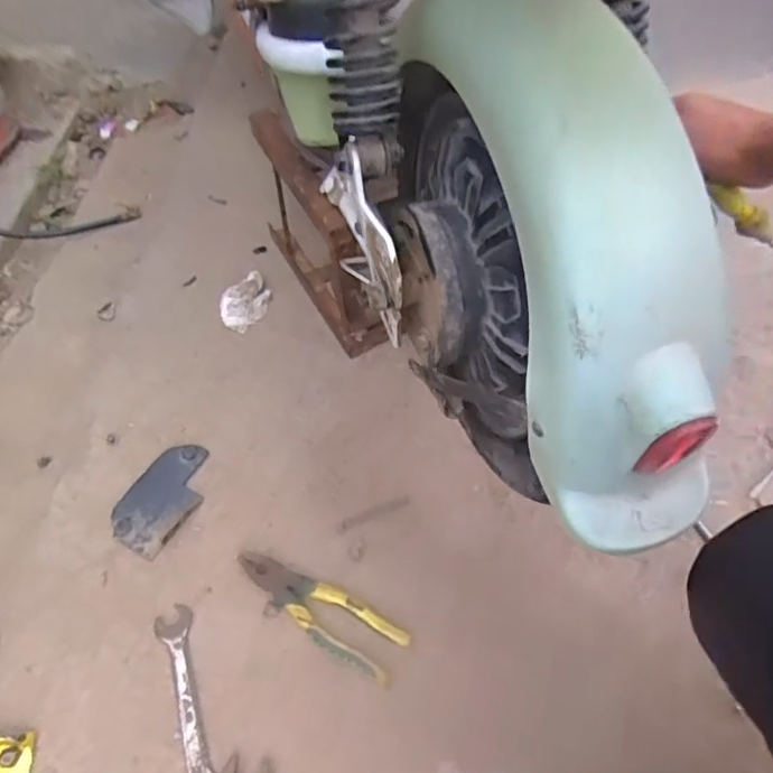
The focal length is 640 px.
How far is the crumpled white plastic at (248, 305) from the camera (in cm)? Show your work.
Endpoints: (221, 321), (269, 289)
True size ≈ 8.2 cm
Apparent size = sqrt((269 - 221)^2 + (321 - 289)^2) = 58 px
Depth = focal length * true size / apparent size = 640 * 8.2 / 58 = 90.5 cm
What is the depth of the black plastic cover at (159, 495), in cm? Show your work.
Endpoints: (206, 449), (123, 544)
True size ≈ 14.5 cm
Apparent size = sqrt((206 - 123)^2 + (544 - 449)^2) = 126 px
Depth = focal length * true size / apparent size = 640 * 14.5 / 126 = 73.7 cm
